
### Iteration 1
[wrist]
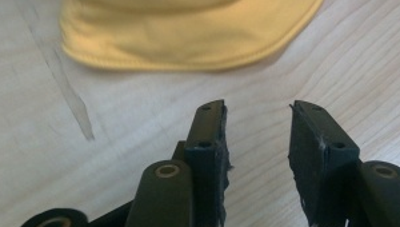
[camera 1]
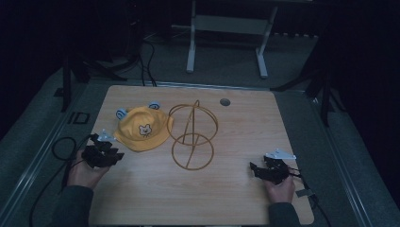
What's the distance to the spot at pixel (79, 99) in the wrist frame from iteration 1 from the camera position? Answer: 0.195 meters

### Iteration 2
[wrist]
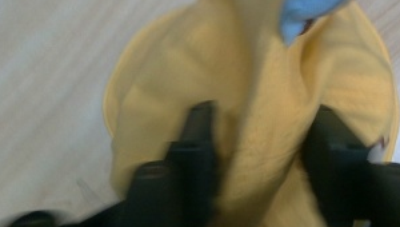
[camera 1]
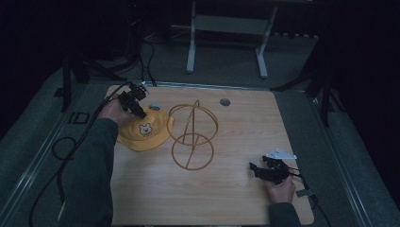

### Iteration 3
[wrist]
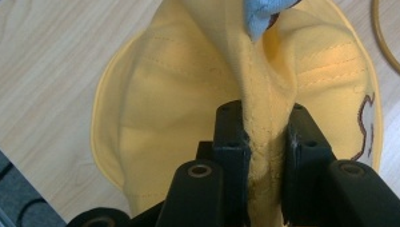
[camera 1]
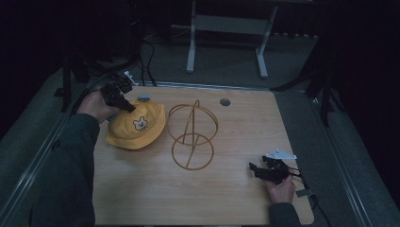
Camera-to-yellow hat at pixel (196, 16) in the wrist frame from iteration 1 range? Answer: 0.157 meters
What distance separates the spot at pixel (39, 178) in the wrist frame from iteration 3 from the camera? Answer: 0.309 meters
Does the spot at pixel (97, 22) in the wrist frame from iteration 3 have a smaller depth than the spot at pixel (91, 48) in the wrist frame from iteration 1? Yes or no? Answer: no
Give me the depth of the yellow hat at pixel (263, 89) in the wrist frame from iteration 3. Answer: 0.090 meters
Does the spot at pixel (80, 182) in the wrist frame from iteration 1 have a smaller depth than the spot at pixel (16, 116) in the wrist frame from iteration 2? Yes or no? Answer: yes
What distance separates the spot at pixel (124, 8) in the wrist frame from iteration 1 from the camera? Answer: 0.154 meters
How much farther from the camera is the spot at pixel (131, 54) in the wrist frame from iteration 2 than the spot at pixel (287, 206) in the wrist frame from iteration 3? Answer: 0.148 meters
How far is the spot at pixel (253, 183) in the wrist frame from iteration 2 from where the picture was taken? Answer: 0.090 meters
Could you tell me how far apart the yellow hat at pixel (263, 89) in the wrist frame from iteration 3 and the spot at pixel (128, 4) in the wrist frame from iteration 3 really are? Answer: 0.254 meters
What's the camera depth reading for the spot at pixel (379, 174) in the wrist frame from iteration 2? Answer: 0.065 meters
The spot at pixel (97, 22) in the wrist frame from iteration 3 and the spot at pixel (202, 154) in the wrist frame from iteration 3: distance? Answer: 0.265 meters
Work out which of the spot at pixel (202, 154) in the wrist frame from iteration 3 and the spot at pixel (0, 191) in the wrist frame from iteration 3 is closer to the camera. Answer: the spot at pixel (202, 154) in the wrist frame from iteration 3
